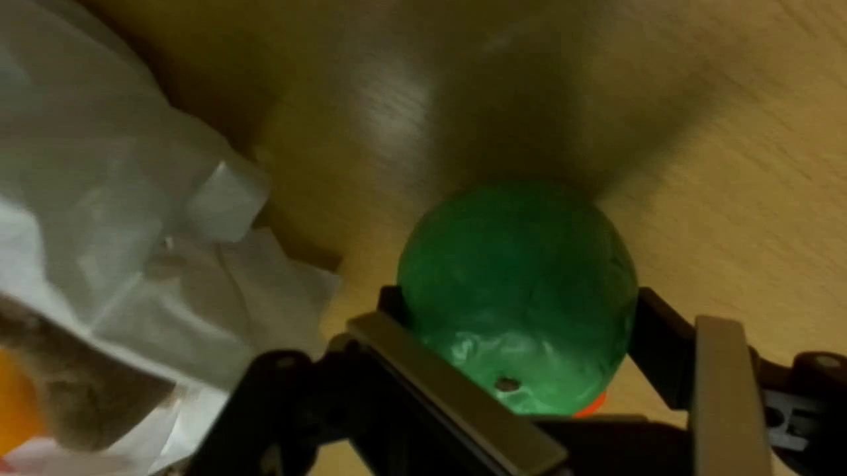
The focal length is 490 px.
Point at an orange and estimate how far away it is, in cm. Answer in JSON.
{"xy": [18, 403], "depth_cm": 19.4}
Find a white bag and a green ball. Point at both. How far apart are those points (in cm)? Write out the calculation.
White bag: at (106, 165), depth: about 12.3 cm
Green ball: at (515, 277), depth: about 12.5 cm
Offset in the image plane: about 10.8 cm
Depth offset = 12.5 - 12.3 = 0.2 cm
Straight-line distance = sqrt(offset in the image plane^2 + depth offset^2) = sqrt(10.8^2 + 0.2^2) = 10.8 cm
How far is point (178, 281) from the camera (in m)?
0.13
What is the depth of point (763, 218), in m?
0.20
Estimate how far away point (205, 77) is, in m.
0.18
